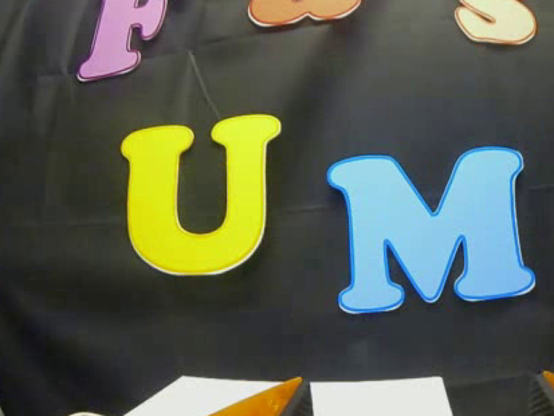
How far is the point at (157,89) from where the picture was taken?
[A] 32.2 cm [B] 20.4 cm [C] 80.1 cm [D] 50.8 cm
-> [C]
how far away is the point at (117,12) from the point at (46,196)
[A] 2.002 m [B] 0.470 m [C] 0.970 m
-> [B]
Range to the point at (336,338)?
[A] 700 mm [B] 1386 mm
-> [A]
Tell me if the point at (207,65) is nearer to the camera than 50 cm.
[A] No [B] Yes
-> [A]
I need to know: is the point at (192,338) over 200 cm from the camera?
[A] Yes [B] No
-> [B]
